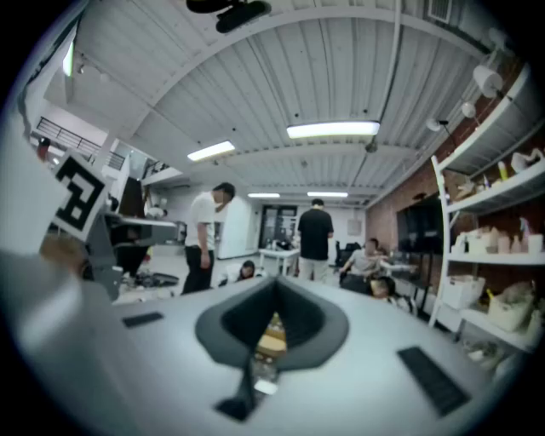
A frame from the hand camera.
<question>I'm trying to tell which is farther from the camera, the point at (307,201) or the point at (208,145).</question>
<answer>point at (307,201)</answer>
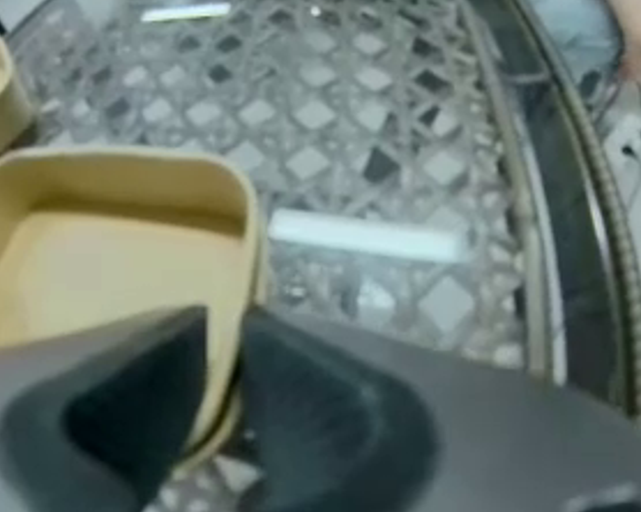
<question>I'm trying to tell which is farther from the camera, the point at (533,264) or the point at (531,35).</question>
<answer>point at (531,35)</answer>
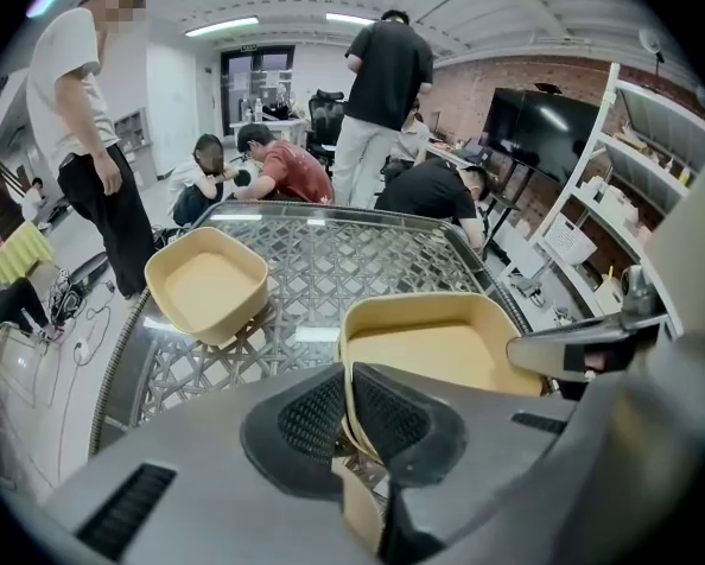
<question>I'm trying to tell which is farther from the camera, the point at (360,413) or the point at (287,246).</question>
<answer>point at (287,246)</answer>
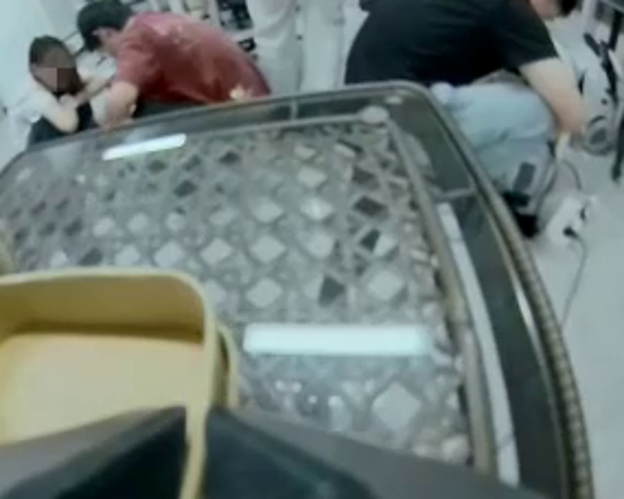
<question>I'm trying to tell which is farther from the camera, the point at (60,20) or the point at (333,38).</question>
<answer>point at (60,20)</answer>
